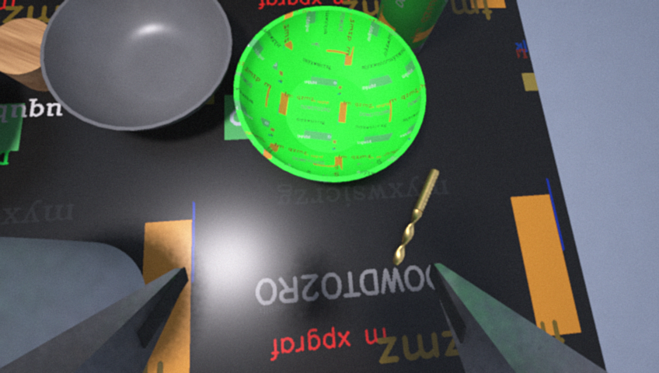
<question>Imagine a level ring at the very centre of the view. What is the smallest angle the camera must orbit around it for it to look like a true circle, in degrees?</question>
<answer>About 12°</answer>
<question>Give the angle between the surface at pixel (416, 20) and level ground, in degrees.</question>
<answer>About 90°</answer>
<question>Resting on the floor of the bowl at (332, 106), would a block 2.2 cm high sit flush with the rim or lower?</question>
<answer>Yes</answer>
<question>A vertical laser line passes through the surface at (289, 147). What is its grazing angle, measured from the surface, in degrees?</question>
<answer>About 49°</answer>
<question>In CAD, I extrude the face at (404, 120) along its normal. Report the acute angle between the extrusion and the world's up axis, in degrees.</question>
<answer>About 56°</answer>
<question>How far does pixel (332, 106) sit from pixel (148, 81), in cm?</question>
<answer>About 19.0 cm</answer>
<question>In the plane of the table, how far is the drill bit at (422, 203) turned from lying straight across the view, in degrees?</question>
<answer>About 64°</answer>
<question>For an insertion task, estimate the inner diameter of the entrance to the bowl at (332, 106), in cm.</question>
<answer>About 16.2 cm</answer>
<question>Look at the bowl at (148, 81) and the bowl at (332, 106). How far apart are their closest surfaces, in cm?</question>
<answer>About 1.1 cm</answer>
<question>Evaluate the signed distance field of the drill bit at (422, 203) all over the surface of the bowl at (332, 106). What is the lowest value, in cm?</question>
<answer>About 4.9 cm</answer>
